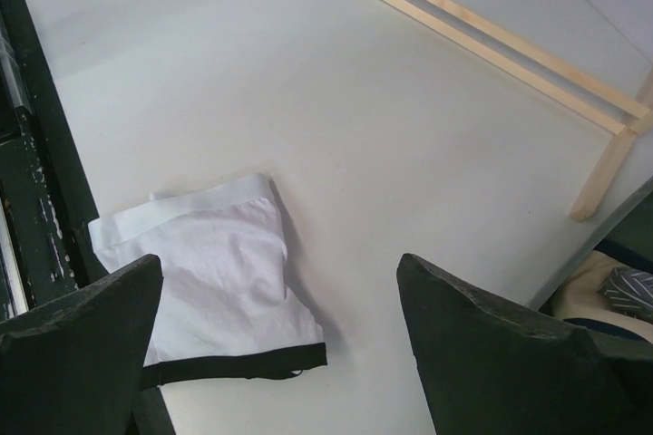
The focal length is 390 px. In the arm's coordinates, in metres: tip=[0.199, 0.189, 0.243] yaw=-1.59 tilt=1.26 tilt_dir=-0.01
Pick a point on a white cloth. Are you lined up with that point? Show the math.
White cloth: at (231, 312)
Going straight down, the gripper lands at: (286, 319)
Offset right in the picture ≈ -0.047 m
Offset up in the picture ≈ 0.007 m
Picture right, in the arm's axes = (cos(yaw), sin(yaw)) = (cos(-1.59), sin(-1.59)) = (-0.019, -1.000)
Picture up, in the arm's axes = (-sin(yaw), cos(yaw)) = (1.000, -0.019)
Move = offset right * picture right + offset up * picture up = -0.047 * (-0.019, -1.000) + 0.007 * (1.000, -0.019) = (0.008, 0.047) m
Target = tip + move = (0.199, 0.189) + (0.008, 0.047) = (0.207, 0.236) m
Length of the move = sqrt(0.008^2 + 0.047^2) = 0.048 m
Lined up (within 0.02 m)? 0.048 >= 0.02, so no
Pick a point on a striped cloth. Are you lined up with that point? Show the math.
Striped cloth: at (632, 287)
Going straight down, the gripper lands at: (286, 319)
Offset right in the picture ≈ 0.297 m
Offset up in the picture ≈ 0.027 m
Picture right, in the arm's axes = (cos(yaw), sin(yaw)) = (cos(-1.59), sin(-1.59)) = (-0.019, -1.000)
Picture up, in the arm's axes = (-sin(yaw), cos(yaw)) = (1.000, -0.019)
Move = offset right * picture right + offset up * picture up = 0.297 * (-0.019, -1.000) + 0.027 * (1.000, -0.019) = (0.021, -0.298) m
Target = tip + move = (0.199, 0.189) + (0.021, -0.298) = (0.220, -0.109) m
Length of the move = sqrt(0.021^2 + (-0.298)^2) = 0.299 m
Lined up (within 0.02 m)? 0.299 >= 0.02, so no
